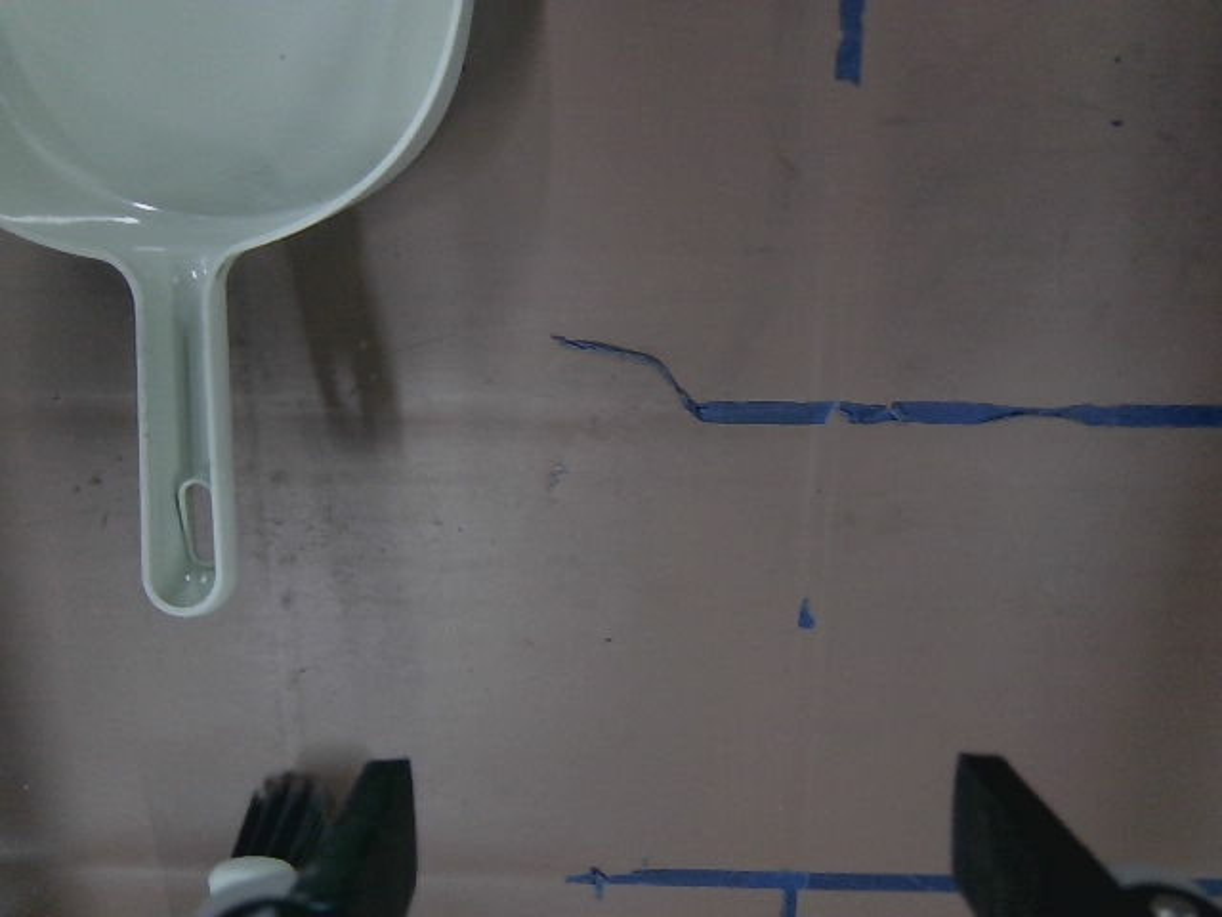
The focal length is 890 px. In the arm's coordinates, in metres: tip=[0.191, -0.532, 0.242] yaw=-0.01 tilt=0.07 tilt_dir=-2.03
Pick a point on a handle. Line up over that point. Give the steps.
Handle: at (180, 291)
Where the gripper would land: (657, 494)
Offset right in the picture ≈ -0.173 m
Offset up in the picture ≈ 0.092 m
Picture right, in the arm's axes = (cos(yaw), sin(yaw)) = (cos(-0.01), sin(-0.01)) = (1.000, -0.010)
Picture up, in the arm's axes = (-sin(yaw), cos(yaw)) = (0.010, 1.000)
Move = offset right × picture right + offset up × picture up = -0.173 × (1.000, -0.010) + 0.092 × (0.010, 1.000) = (-0.172, 0.094) m
Goal = tip + move = (0.191, -0.532) + (-0.172, 0.094) = (0.019, -0.438) m
Distance to move = √((-0.172)² + 0.094²) = 0.196 m
Lined up to begin with (within 0.02 m)? 0.196 ≥ 0.02, so no
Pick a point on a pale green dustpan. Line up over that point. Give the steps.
Pale green dustpan: at (180, 134)
Where the gripper would land: (657, 494)
Offset right in the picture ≈ -0.196 m
Offset up in the picture ≈ 0.158 m
Picture right, in the arm's axes = (cos(yaw), sin(yaw)) = (cos(-0.01), sin(-0.01)) = (1.000, -0.010)
Picture up, in the arm's axes = (-sin(yaw), cos(yaw)) = (0.010, 1.000)
Move = offset right × picture right + offset up × picture up = -0.196 × (1.000, -0.010) + 0.158 × (0.010, 1.000) = (-0.194, 0.160) m
Goal = tip + move = (0.191, -0.532) + (-0.194, 0.160) = (-0.003, -0.372) m
Distance to move = √((-0.194)² + 0.160²) = 0.251 m
Lined up to begin with (within 0.02 m)? 0.251 ≥ 0.02, so no
